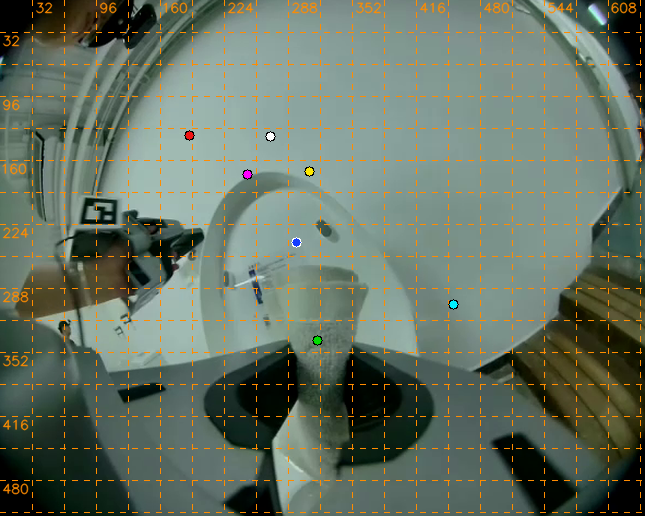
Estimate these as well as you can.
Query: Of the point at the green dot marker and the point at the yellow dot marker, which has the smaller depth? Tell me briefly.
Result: I'd say the point at the green dot marker.
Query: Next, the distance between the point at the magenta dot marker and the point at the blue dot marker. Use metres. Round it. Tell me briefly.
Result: Somewhere around 0.35 metres.
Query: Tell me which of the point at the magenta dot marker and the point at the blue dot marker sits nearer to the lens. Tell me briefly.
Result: The point at the blue dot marker is closer to the camera.
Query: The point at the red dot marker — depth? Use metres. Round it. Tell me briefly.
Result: About 0.50 metres.
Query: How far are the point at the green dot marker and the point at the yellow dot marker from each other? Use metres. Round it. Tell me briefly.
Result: approx 0.47 metres
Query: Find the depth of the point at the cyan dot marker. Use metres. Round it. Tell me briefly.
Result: About 0.43 metres.
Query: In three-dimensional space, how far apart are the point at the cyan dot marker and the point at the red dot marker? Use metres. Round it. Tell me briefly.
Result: It's about 1.19 metres.
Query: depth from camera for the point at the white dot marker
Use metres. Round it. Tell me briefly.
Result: 0.44 metres from the camera.
